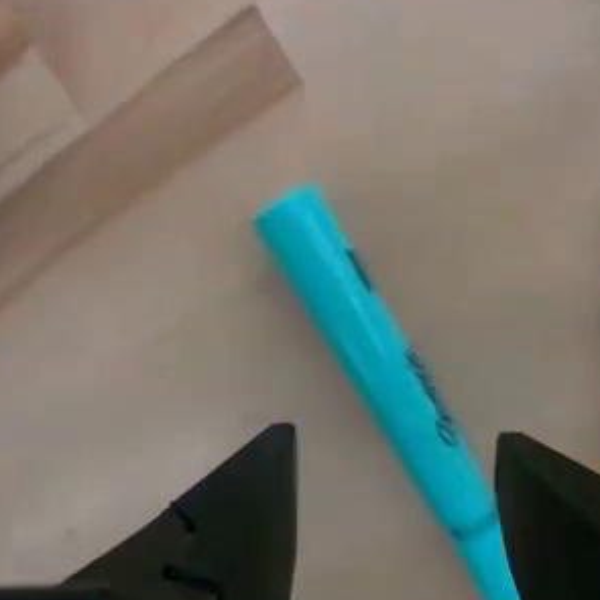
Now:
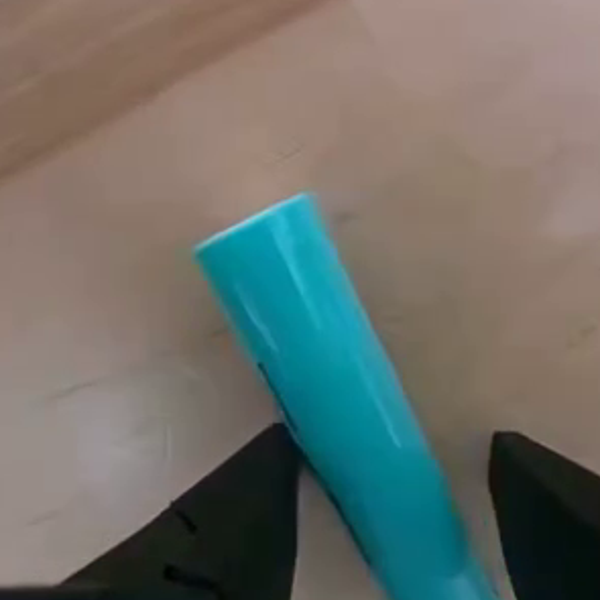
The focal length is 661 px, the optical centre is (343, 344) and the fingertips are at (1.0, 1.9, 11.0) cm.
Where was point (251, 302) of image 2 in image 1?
[290, 254]
